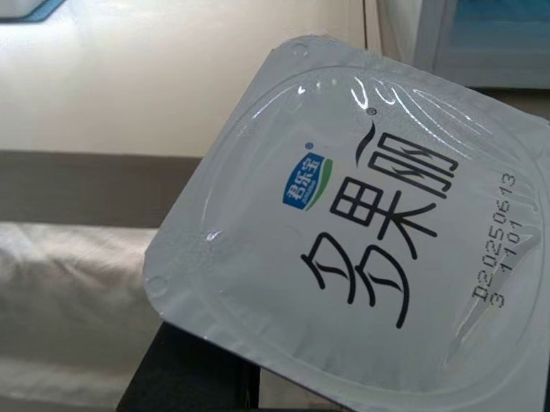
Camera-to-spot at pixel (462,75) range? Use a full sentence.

From the viewpoint of this photo, the spot at pixel (462,75) is 44.8 centimetres away.

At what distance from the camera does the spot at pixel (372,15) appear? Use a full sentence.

From the lens, the spot at pixel (372,15) is about 57.9 centimetres away.

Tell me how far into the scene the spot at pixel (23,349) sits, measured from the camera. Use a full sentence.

The estimated depth of the spot at pixel (23,349) from the camera is 82.1 centimetres.

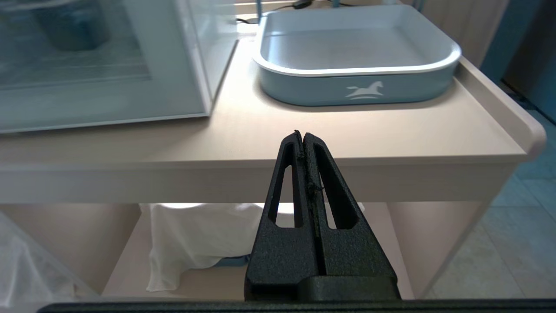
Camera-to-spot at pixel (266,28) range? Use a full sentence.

From the viewpoint of this photo, the spot at pixel (266,28) is 62.3 centimetres away.

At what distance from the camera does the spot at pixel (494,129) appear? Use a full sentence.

From the lens, the spot at pixel (494,129) is about 39.3 centimetres away.

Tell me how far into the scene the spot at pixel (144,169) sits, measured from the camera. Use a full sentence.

The estimated depth of the spot at pixel (144,169) from the camera is 39.1 centimetres.

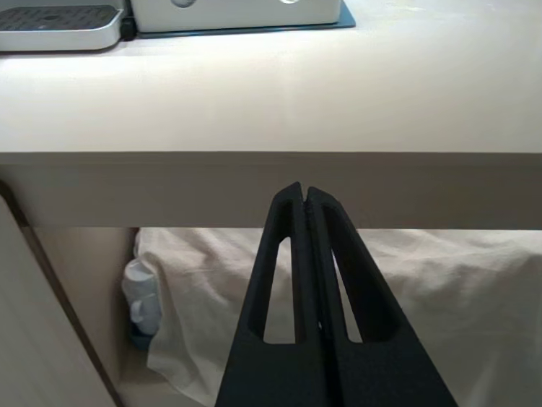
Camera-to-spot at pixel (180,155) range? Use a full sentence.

From the viewpoint of this photo, the spot at pixel (180,155) is 43.8 centimetres away.

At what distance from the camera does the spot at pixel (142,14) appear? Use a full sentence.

From the lens, the spot at pixel (142,14) is about 63.3 centimetres away.

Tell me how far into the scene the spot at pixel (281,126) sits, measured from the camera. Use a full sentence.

The estimated depth of the spot at pixel (281,126) from the camera is 46.4 centimetres.

